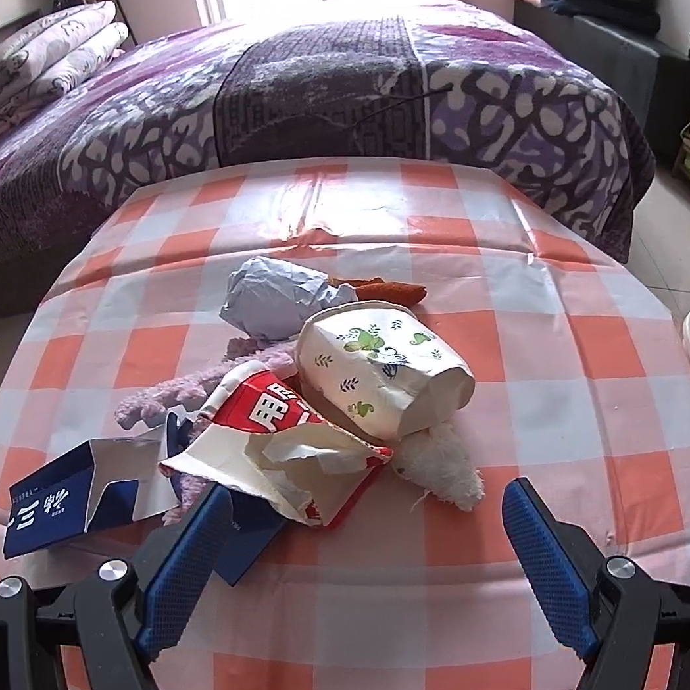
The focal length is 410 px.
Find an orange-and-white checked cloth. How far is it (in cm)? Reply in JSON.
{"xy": [384, 654], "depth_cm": 17.1}
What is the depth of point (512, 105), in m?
0.377
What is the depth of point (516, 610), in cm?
17.7
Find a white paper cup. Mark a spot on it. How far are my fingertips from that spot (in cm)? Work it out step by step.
Where the fingertips would meet: at (367, 487), depth ≈ 13.1 cm
White paper cup: at (369, 357), depth ≈ 19.4 cm
Forward = object depth − fingertip depth = 19.4 − 13.1 = 6.3 cm
Right of the fingertips ≈ 0.1 cm
Down from the fingertips ≈ -4.6 cm
Straight-line distance = √(forward² + right² + down²) = √(6.3² + 0.1² + (-4.6)²) = 7.8 cm
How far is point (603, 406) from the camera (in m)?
0.233
